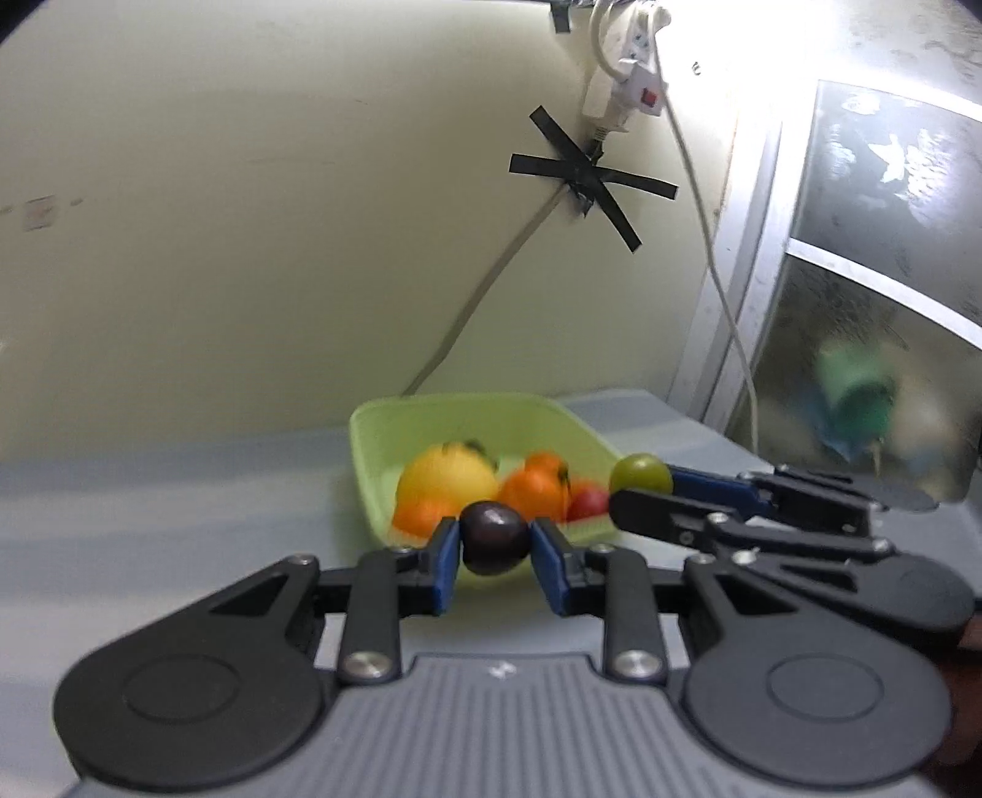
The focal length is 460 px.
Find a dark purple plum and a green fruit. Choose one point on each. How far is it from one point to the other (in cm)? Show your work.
Dark purple plum: at (494, 538), depth ≈ 14.5 cm
Green fruit: at (641, 473), depth ≈ 18.4 cm
Offset across the image ≈ 6.2 cm
Depth offset = 18.4 − 14.5 = 3.9 cm
Distance = √(offset across the image² + depth offset²) = √(6.2² + 3.9²) = 7.3 cm
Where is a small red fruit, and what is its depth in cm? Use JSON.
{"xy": [588, 504], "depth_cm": 25.6}
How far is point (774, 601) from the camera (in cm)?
7.2
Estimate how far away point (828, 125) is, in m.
0.383
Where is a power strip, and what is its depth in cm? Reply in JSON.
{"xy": [622, 80], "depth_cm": 30.0}
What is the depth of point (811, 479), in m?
0.175
